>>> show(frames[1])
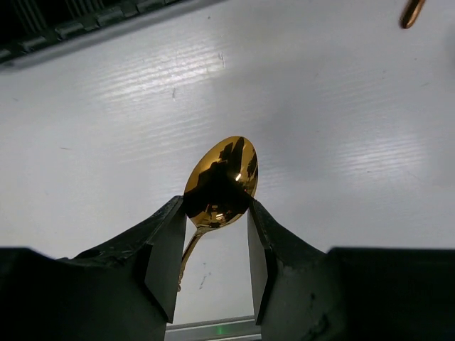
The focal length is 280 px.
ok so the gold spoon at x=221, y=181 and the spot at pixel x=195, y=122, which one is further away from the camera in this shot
the spot at pixel x=195, y=122
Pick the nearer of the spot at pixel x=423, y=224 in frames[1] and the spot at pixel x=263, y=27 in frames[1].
the spot at pixel x=263, y=27 in frames[1]
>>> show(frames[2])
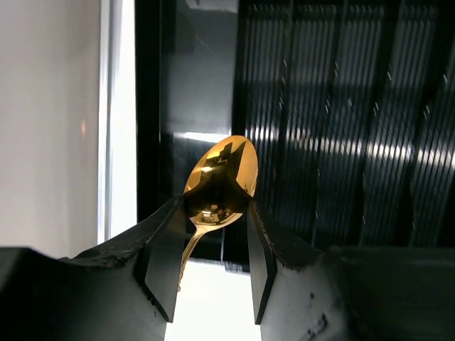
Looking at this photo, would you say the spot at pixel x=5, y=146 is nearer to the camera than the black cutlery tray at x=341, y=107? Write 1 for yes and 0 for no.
0
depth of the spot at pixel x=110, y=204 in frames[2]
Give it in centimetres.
33.7cm
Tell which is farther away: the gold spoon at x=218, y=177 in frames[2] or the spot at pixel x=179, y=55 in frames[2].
the spot at pixel x=179, y=55 in frames[2]
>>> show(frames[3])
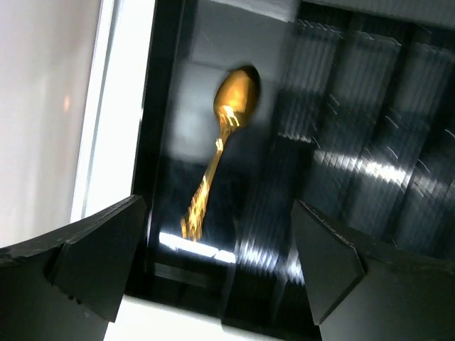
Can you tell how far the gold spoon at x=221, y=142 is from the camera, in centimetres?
23.9cm
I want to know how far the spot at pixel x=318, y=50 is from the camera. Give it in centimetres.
21.5cm
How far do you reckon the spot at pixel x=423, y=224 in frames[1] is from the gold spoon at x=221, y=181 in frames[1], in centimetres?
25.1cm
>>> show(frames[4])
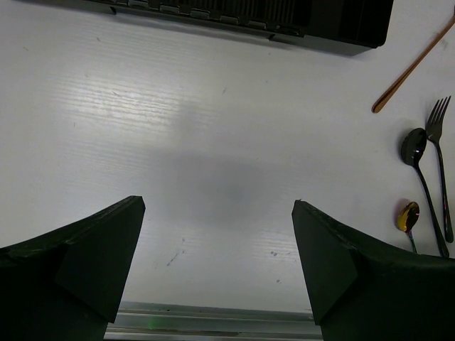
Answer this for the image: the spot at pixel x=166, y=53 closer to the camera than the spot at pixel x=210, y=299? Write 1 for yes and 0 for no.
1
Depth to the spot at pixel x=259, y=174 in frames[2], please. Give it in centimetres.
29.0cm
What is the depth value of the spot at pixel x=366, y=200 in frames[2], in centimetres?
27.7cm
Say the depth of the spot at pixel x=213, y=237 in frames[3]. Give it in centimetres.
25.9cm
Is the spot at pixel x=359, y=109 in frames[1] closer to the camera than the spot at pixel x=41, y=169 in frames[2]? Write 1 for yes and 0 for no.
1
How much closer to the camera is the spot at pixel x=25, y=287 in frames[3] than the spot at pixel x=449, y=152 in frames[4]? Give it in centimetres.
30.7cm
